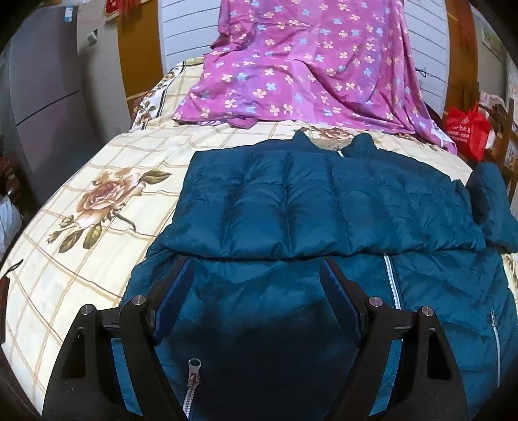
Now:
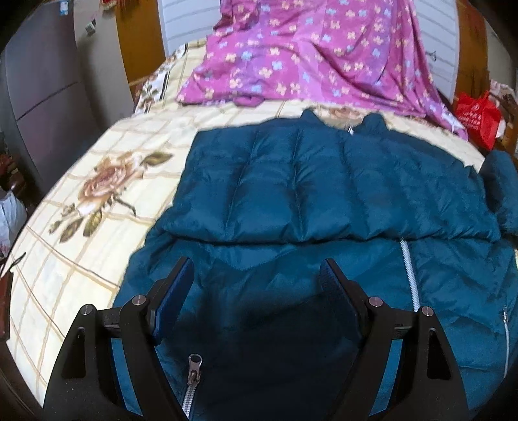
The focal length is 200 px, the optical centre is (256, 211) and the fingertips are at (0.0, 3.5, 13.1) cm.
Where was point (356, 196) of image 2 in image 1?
[341, 216]
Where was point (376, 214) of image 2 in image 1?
[359, 232]
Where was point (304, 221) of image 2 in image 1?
[293, 240]
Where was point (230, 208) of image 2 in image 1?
[226, 227]
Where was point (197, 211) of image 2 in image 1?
[196, 229]
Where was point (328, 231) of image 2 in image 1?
[314, 248]
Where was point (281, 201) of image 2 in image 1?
[272, 222]
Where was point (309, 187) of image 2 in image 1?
[298, 209]
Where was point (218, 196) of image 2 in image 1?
[214, 215]
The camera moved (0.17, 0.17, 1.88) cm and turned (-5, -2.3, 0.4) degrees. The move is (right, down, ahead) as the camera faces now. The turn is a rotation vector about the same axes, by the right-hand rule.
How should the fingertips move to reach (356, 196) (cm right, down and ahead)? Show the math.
Match in image 1: (341, 216)
Lens distortion: small
Without the rotation = (341, 216) rotated by (5, 2.3, -0.4) degrees = (351, 198)
Shift in x = 351 - 356 = -5 px, too small to triangulate
Depth by eye: about 17.3 cm
Right of the camera: about 9.5 cm
Down from the camera: about -1.4 cm
Offset = (right, down, depth) - fingertips = (9.5, -1.4, 17.3) - (0.0, 3.5, 13.1) = (9.5, -4.9, 4.2) cm
Would closing now pinch that exact spot? no
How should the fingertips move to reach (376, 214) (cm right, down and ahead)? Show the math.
Match in image 1: (359, 232)
Lens distortion: too large to triangulate
Depth by eye: about 15.5 cm
Right of the camera: about 10.7 cm
Down from the camera: about 0.2 cm
Offset = (right, down, depth) - fingertips = (10.7, 0.2, 15.5) - (0.0, 3.5, 13.1) = (10.7, -3.3, 2.4) cm
Would closing now pinch that exact spot? no
